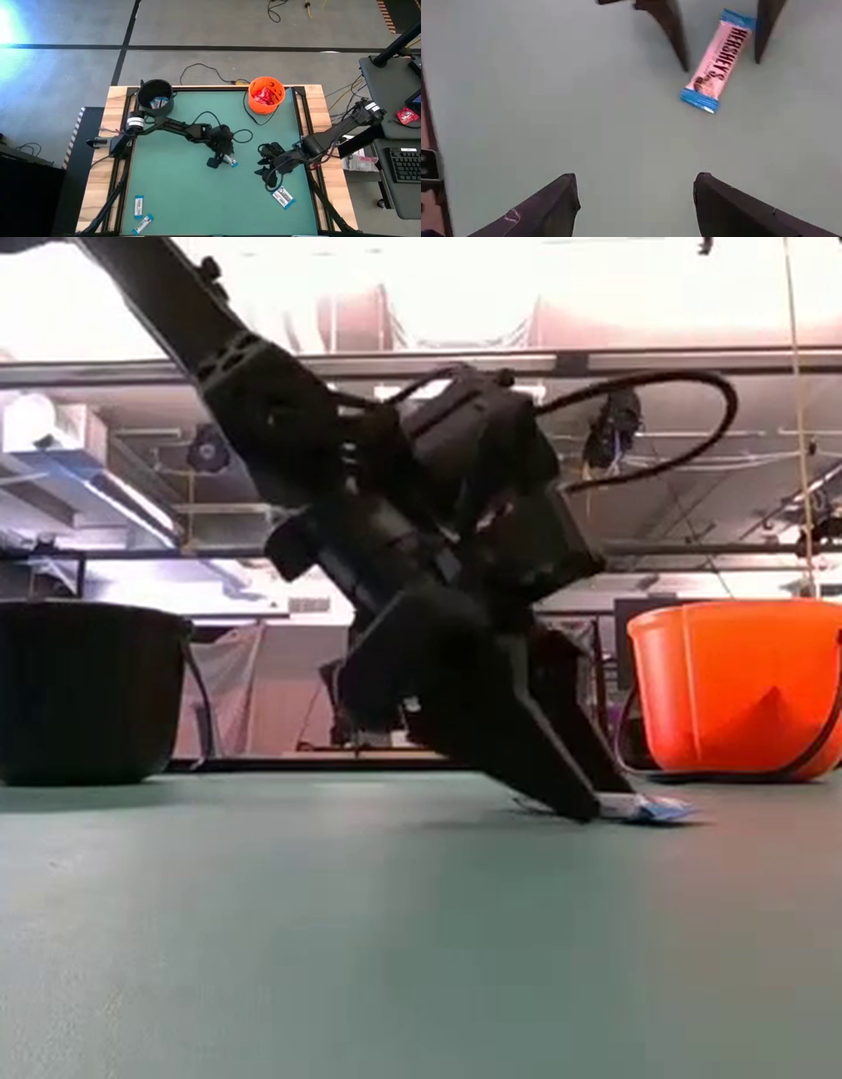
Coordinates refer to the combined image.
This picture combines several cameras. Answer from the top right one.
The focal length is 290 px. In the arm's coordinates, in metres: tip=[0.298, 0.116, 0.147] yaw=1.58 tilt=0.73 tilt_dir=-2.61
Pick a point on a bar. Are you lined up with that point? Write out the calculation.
Bar: pixel (715, 62)
Where the gripper would land if lowered vertically: (700, 205)
Error right in the image ≈ 0.023 m
Error up in the image ≈ 0.130 m
Image right, in the arm's axes = (cos(yaw), sin(yaw)) = (cos(1.58), sin(1.58)) = (-0.009, 1.000)
Image up, in the arm's axes = (-sin(yaw), cos(yaw)) = (-1.000, -0.009)
Move = error right * image right + error up * image up = 0.023 * (-0.009, 1.000) + 0.130 * (-1.000, -0.009) = (-0.130, 0.022) m
Target = tip + move = (0.298, 0.116) + (-0.130, 0.022) = (0.168, 0.138) m
Length of the move = sqrt((-0.130)^2 + 0.022^2) = 0.132 m
Lined up (within 0.02 m)? 0.132 >= 0.02, so no
